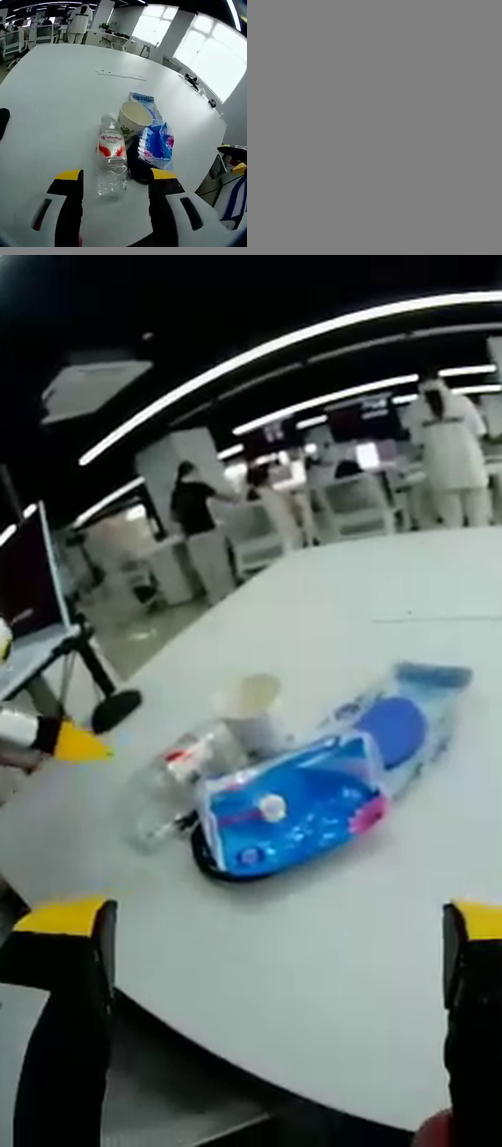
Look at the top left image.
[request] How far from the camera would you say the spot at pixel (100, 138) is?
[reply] ~0.192 meters.
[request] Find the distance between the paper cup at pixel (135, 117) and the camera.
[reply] ~0.237 meters.
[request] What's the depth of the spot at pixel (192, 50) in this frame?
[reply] ~1.821 meters.
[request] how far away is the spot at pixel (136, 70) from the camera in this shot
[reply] ~0.634 meters.
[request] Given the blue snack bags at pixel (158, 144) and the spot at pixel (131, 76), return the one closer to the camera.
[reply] The blue snack bags at pixel (158, 144).
